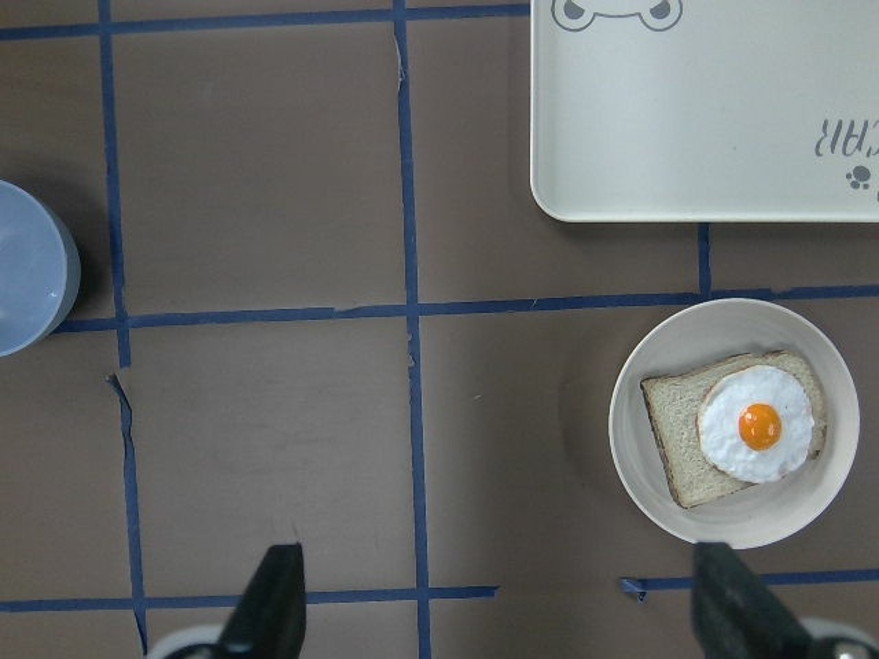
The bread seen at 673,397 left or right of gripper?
Right.

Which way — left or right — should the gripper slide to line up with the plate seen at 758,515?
Right.

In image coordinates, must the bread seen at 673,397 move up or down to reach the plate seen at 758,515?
Down.

